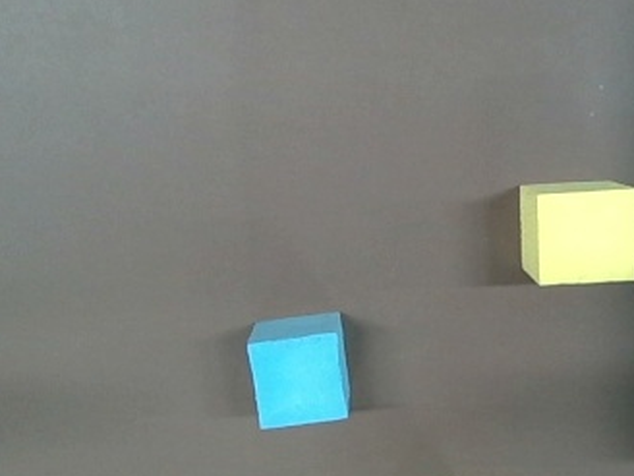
**Question:** How far does the camera sit from the spot at pixel (281, 281), in cm?
**Answer:** 54.2 centimeters.

**Question:** Judging from the image, how far is the spot at pixel (58, 440) from the spot at pixel (84, 302), in cm?
**Answer:** 11.1 centimeters.

**Question:** For this image, determine the depth of the spot at pixel (196, 273). Give it in cm.
**Answer:** 54.6 centimeters.

**Question:** Find the distance between the spot at pixel (84, 302) and the camera. Give it in cm.
**Answer:** 55.6 centimeters.

**Question:** If I drew a straight line from the spot at pixel (281, 281) to the spot at pixel (76, 119), how long would it be, in cm?
**Answer:** 18.1 centimeters.

**Question:** Camera-to-spot at pixel (242, 188) range, in cm?
**Answer:** 53.4 centimeters.

**Question:** How much distance separates the camera from the spot at pixel (76, 119), in cm?
**Answer:** 53.5 centimeters.

**Question:** How far into the scene is the spot at pixel (230, 140), counting from the camera, in cm?
**Answer:** 52.9 centimeters.

